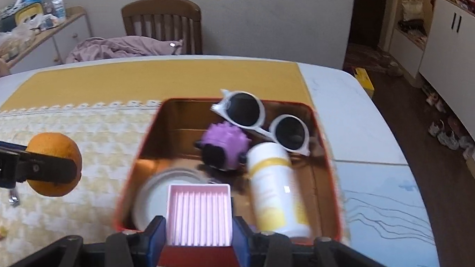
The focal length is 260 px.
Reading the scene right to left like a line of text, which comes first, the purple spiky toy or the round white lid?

the purple spiky toy

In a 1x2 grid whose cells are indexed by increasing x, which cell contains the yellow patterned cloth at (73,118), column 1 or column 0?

column 0

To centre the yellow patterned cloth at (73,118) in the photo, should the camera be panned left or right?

left

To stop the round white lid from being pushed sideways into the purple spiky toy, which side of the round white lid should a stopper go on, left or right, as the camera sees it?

right

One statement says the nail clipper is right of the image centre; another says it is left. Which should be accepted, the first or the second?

the second

